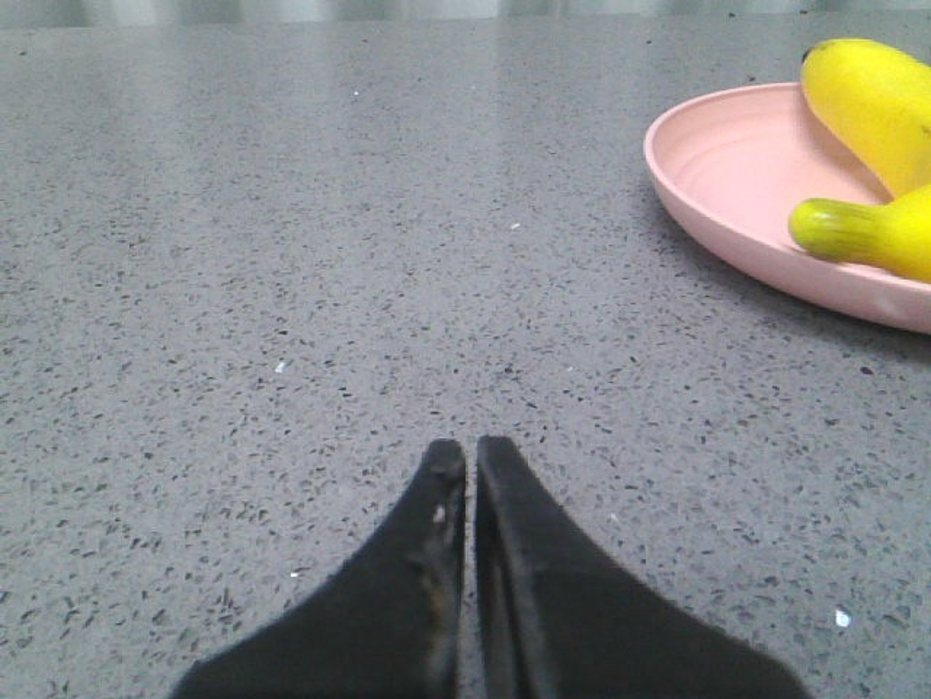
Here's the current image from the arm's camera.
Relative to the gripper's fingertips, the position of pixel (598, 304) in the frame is higher.
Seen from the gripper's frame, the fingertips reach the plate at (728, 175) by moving 4.8 inches to the right, 0.8 inches up and 9.0 inches forward.
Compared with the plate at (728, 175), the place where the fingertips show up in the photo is lower.
